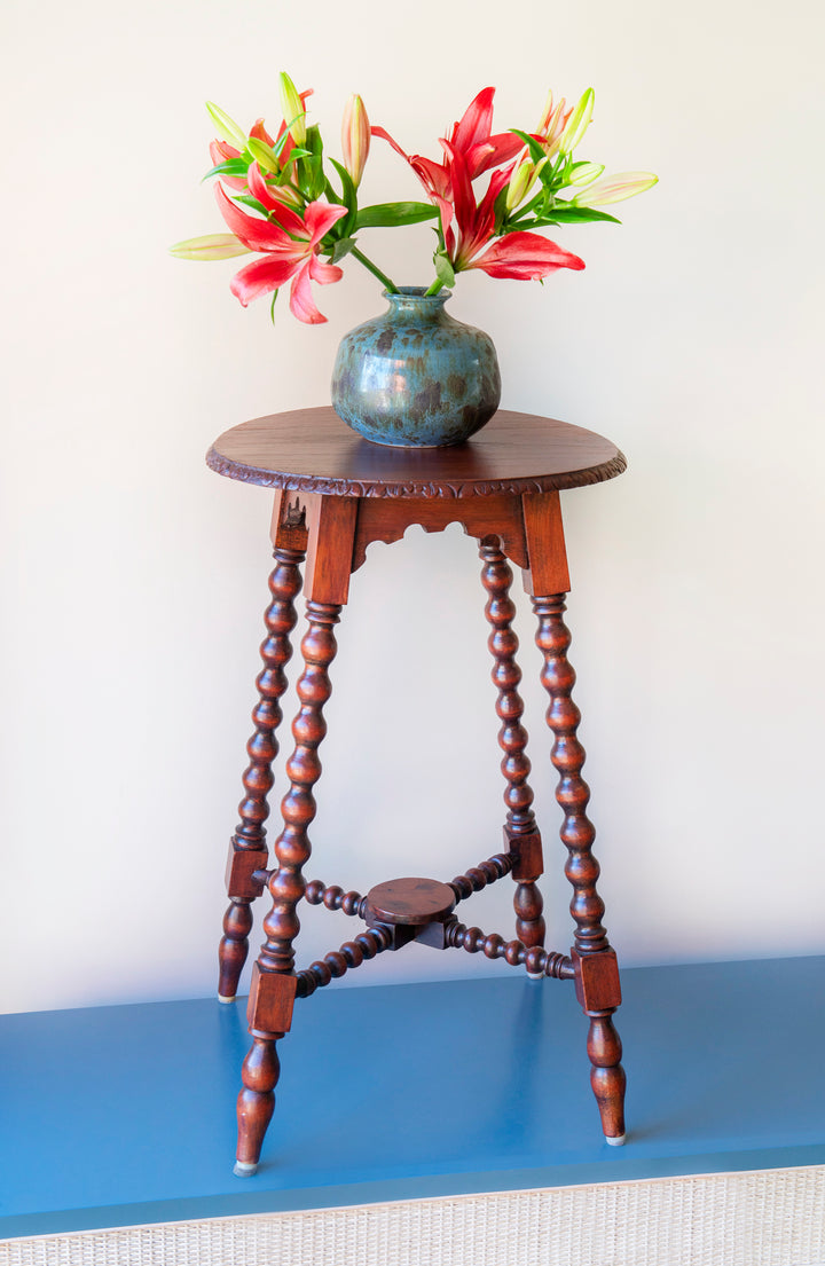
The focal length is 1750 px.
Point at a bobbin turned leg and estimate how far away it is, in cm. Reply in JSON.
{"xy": [296, 819], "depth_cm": 181.1}
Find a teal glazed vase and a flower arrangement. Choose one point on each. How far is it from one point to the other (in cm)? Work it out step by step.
Teal glazed vase: pixel (416, 375), depth ≈ 180.0 cm
Flower arrangement: pixel (463, 218), depth ≈ 179.5 cm
Difference in the image plane ≈ 16.8 cm
Depth difference = 180.0 - 179.5 = 0.5 cm
Total distance = √(difference in the image plane² + depth difference²) = √(16.8² + 0.5²) = 16.8 cm
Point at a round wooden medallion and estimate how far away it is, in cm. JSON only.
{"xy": [410, 902], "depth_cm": 205.7}
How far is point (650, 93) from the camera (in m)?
2.089
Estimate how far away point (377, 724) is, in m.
2.234
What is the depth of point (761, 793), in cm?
234.1
